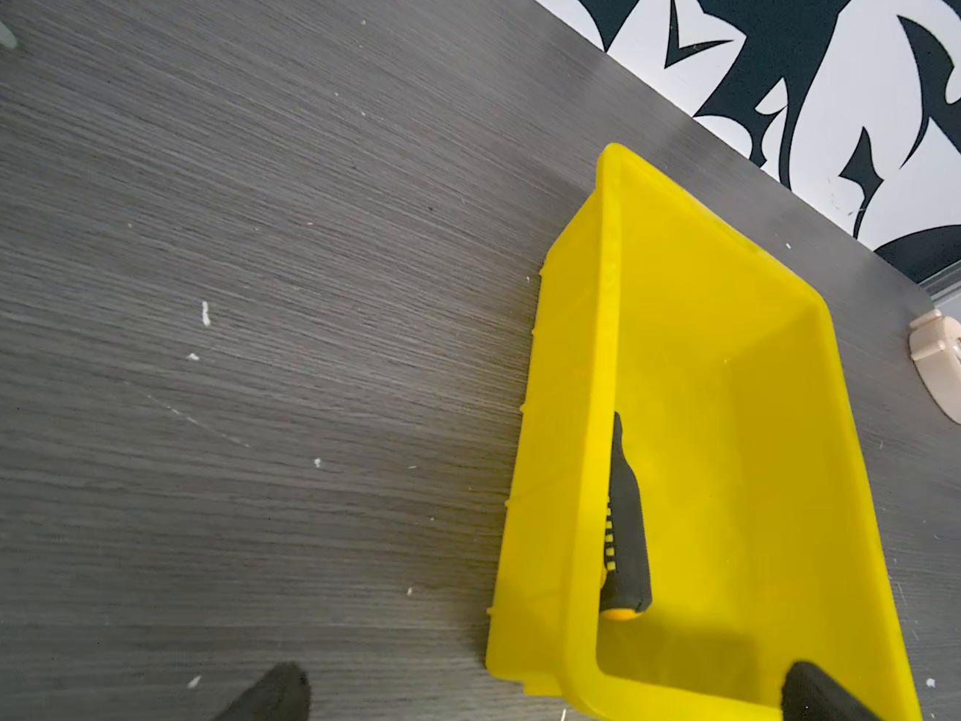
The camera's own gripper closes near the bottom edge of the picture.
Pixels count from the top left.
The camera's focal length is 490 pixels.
<question>How far ahead of your fingertips is the yellow bin near [685, 335], counting only the way the gripper faces? I need it in cm.</question>
<answer>Approx. 25.9 cm.</answer>
<question>Which way is the yellow bin near [685, 335] from the gripper, left or right?</question>
<answer>Right.</answer>
